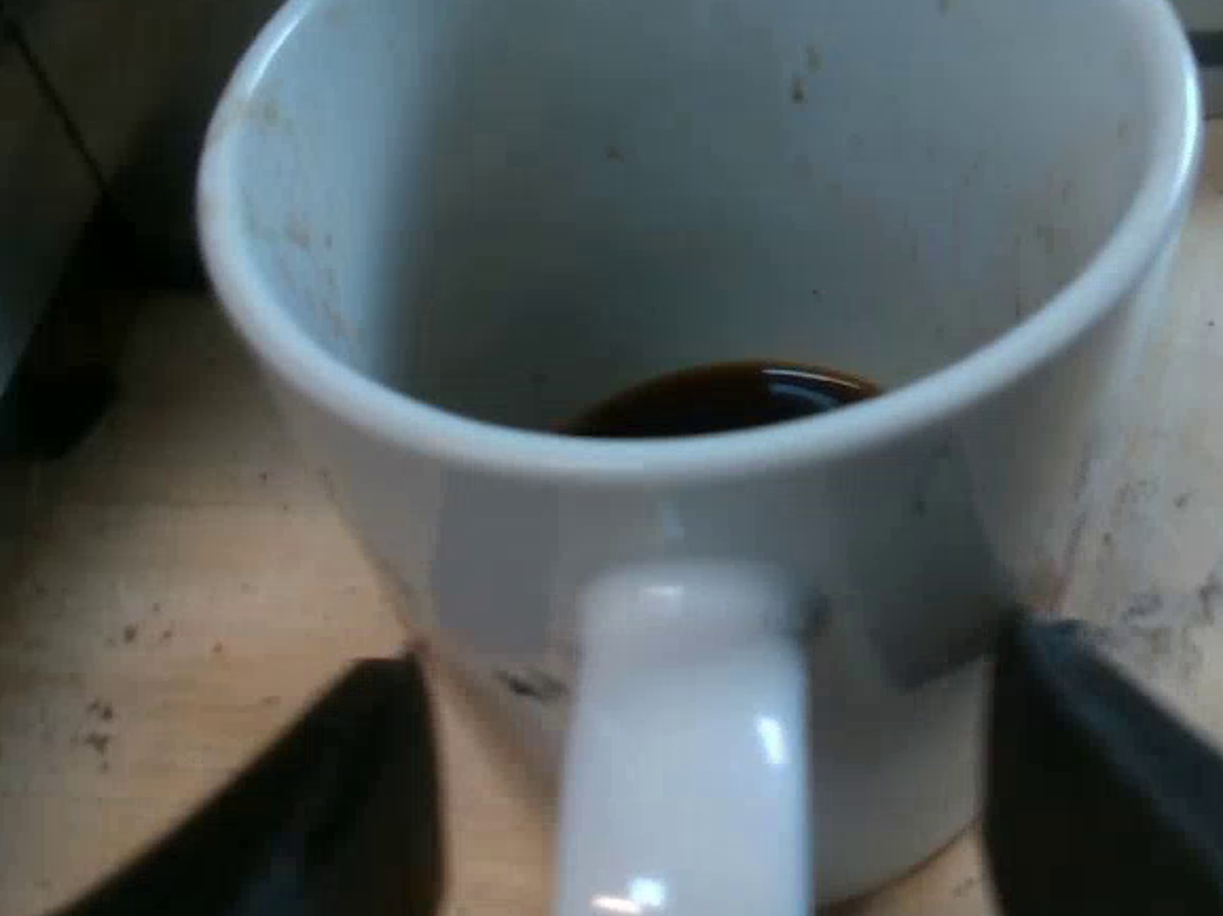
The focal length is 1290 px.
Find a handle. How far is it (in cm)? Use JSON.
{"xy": [684, 826], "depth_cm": 8.5}
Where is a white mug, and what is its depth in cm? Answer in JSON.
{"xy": [534, 166], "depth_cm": 15.1}
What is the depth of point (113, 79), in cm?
21.2
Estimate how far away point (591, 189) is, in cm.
15.8
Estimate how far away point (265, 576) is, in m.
0.200
